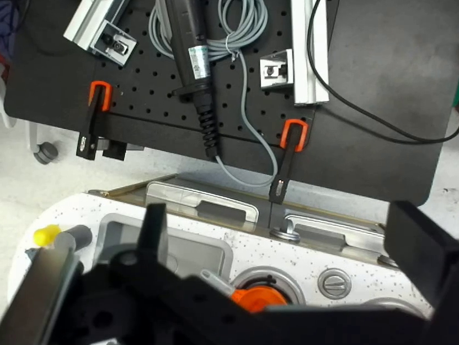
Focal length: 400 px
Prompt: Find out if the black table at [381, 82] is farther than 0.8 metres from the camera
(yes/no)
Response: No.

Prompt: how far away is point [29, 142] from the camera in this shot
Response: 1.240 metres.

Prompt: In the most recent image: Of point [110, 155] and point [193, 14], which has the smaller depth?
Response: Point [193, 14].

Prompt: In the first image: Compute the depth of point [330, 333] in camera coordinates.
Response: 0.090 metres.

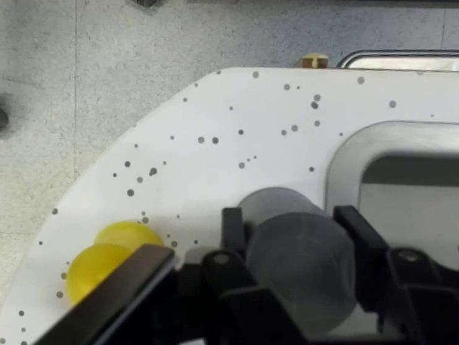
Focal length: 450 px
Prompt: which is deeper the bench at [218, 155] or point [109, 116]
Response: Point [109, 116].

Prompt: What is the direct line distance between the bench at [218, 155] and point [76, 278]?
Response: 0.080 metres.

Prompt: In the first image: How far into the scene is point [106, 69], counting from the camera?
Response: 0.555 metres.

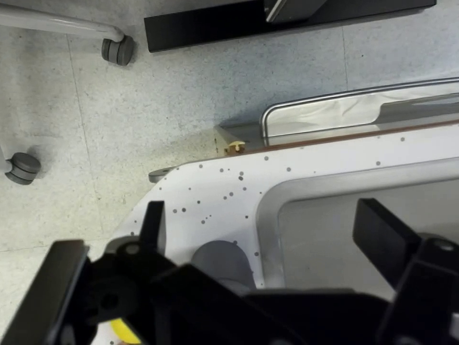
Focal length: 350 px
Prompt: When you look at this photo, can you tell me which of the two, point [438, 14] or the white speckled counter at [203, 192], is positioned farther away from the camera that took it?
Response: Point [438, 14].

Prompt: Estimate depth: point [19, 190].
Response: 0.802 metres.

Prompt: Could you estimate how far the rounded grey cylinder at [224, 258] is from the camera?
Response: 0.227 metres.

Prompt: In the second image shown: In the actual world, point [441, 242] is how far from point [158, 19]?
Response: 0.620 metres.

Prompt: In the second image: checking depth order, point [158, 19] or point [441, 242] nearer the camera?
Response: Point [441, 242].

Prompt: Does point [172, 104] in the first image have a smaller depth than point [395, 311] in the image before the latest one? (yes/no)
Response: No.

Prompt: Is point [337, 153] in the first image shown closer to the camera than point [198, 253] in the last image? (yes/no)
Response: No.

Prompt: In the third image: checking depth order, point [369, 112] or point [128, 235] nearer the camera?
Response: Point [128, 235].

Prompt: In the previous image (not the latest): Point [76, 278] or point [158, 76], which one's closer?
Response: Point [76, 278].

